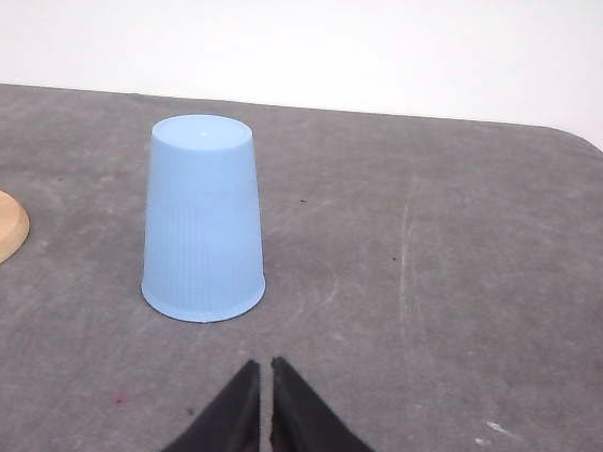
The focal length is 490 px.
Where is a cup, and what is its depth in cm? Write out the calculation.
Pixel: (202, 249)
Edge pixels: (202, 115), (202, 321)
Apparent size = 321 - 115 = 206 px
True size: about 12.5 cm
Depth = focal length * true size / apparent size = 490 * 12.5 / 206 = 29.7 cm
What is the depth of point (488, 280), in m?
0.365
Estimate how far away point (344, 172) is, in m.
0.514
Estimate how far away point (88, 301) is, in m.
0.316
